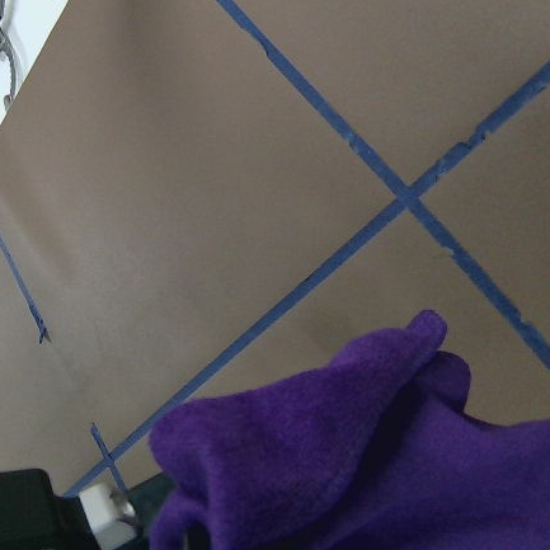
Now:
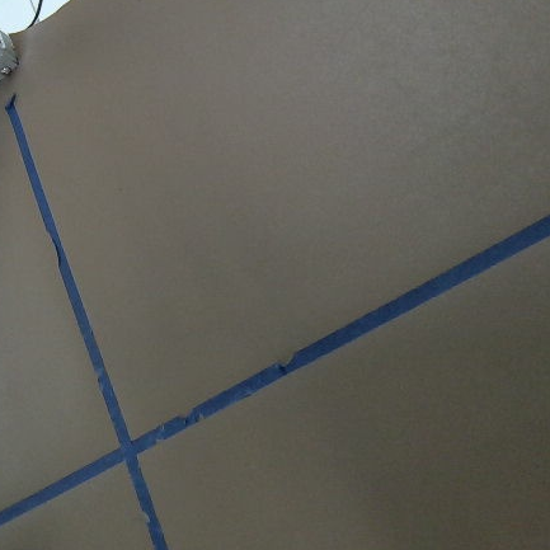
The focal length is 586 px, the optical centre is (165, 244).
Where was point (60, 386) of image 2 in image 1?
[307, 168]
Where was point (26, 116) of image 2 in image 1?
out of view
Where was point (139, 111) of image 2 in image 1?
out of view
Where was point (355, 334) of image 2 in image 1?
out of view
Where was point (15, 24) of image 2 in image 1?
out of view
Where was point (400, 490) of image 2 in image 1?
out of view
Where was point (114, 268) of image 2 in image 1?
[334, 30]
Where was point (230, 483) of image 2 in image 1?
[544, 183]
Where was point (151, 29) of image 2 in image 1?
out of view
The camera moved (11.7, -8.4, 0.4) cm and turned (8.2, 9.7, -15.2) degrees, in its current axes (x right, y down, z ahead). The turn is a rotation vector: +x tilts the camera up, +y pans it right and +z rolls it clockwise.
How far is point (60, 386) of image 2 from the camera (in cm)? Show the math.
In image 1: (307, 168)
Lens distortion: small
Without the rotation = (307, 168) rotated by (-8.2, -9.7, 15.2) degrees = (209, 278)
Disparity in x = 209 − 60 = 149 px
Pixels from centre = 209 − 165 = 44 px
Depth = (focal length × move right − pixels from centre × move ahead) ÷ disparity = (586 × 11.7 − 44 × 0.4) ÷ 149 = (6856.2 − 17.6) ÷ 149 = 6838.6 ÷ 149 = 45.9 cm
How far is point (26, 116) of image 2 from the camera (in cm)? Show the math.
In image 1: out of view, so can't triangulate
Depth ≈ 55.0 cm
